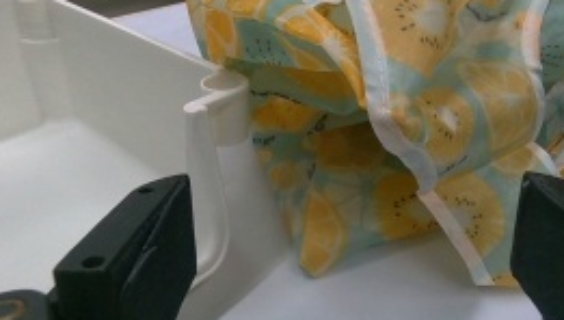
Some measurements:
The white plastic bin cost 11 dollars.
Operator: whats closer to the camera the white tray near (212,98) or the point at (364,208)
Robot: white tray near (212,98)
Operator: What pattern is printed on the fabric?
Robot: Yellow-orange fruit slices
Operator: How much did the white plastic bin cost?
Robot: The white plastic bin cost 11 dollars.
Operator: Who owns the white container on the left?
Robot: Can't tell from the photo.
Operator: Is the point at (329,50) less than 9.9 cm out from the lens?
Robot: no
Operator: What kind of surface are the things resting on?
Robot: They are resting on a plain, whitish surface.
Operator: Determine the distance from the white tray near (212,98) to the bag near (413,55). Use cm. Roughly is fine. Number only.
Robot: 7
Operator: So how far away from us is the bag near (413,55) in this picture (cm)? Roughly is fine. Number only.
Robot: 15
